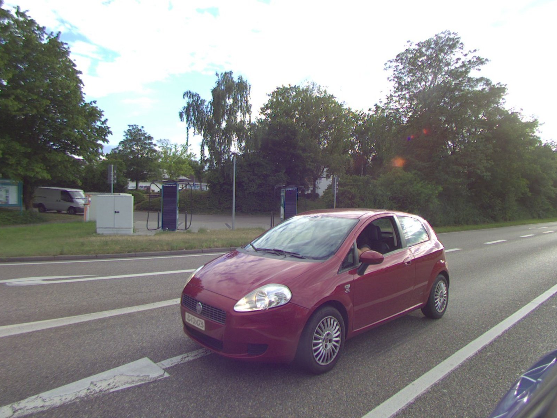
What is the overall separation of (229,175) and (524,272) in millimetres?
28602

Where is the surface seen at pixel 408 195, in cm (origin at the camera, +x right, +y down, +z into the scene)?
(986, -102, 2704)

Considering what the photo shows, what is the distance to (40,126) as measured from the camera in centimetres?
1797

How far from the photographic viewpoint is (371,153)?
180 feet

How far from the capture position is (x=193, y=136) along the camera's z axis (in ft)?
111

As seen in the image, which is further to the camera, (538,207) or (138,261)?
(538,207)

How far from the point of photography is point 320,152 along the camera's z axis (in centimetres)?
4502

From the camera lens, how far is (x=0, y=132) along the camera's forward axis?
68.7 ft

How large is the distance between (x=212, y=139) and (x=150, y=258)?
2618 centimetres

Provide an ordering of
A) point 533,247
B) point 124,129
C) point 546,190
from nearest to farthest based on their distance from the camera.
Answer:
point 533,247 < point 124,129 < point 546,190

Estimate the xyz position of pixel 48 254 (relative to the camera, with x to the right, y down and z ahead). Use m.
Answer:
(-6.09, 1.16, 8.76)

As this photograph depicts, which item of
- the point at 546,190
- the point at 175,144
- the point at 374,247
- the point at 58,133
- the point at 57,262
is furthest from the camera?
the point at 175,144

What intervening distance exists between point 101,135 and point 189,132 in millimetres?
12217

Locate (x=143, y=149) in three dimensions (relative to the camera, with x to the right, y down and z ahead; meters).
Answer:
(-17.61, -7.47, 43.93)

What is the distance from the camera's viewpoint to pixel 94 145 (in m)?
22.0

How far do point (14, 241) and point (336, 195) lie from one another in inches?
725

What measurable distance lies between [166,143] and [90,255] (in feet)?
215

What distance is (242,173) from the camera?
1343 inches

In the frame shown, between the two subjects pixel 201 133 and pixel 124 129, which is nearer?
pixel 201 133

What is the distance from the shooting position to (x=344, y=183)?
24.6 m

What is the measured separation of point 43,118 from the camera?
18791 millimetres

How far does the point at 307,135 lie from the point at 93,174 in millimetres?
22769

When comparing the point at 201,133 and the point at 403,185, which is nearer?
the point at 403,185
